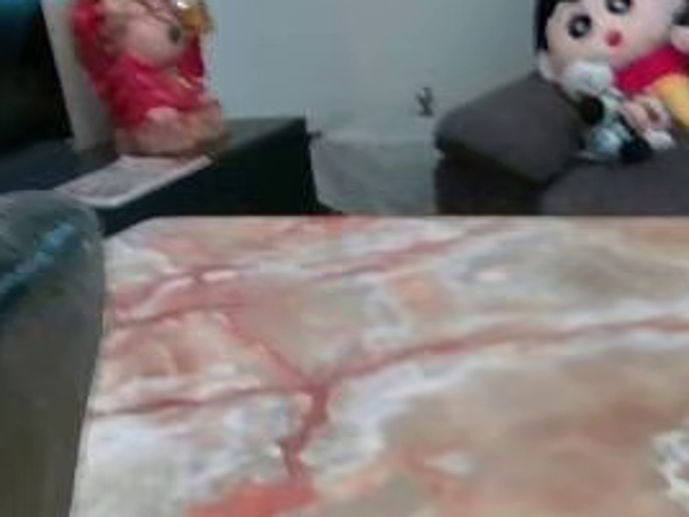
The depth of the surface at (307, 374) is 0.565 meters.
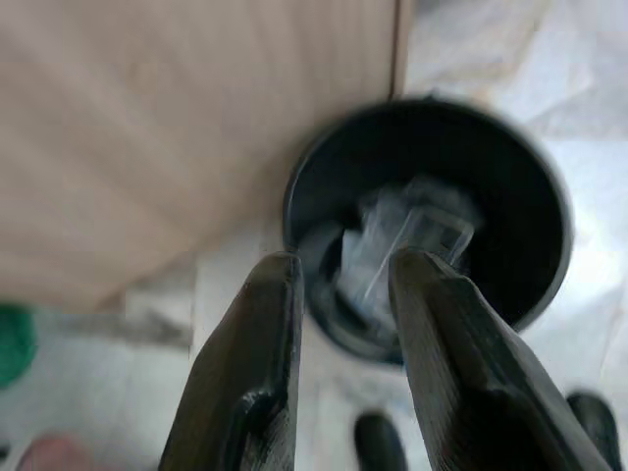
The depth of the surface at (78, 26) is 0.262 meters.
